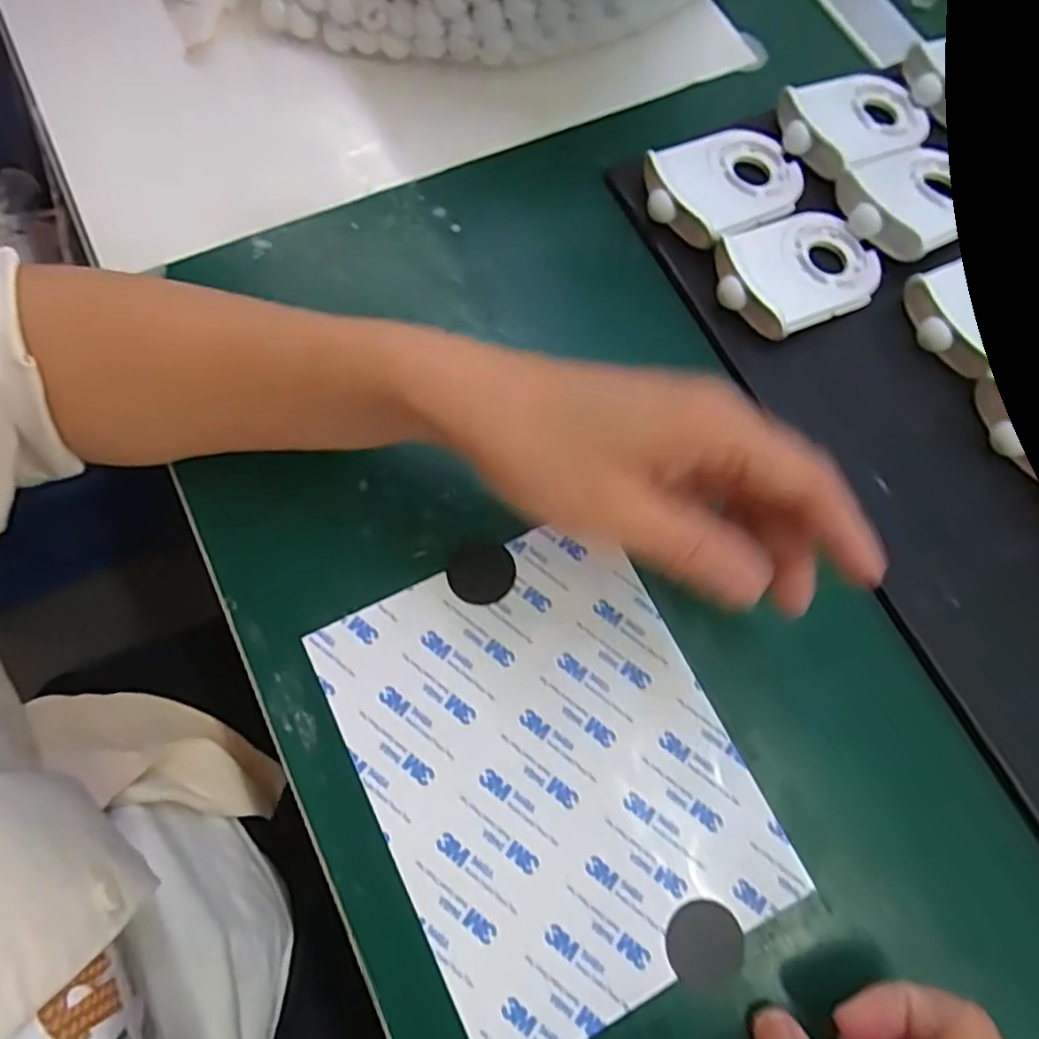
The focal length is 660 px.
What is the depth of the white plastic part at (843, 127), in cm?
35.7
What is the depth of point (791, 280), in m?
0.323
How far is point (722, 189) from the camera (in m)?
0.333
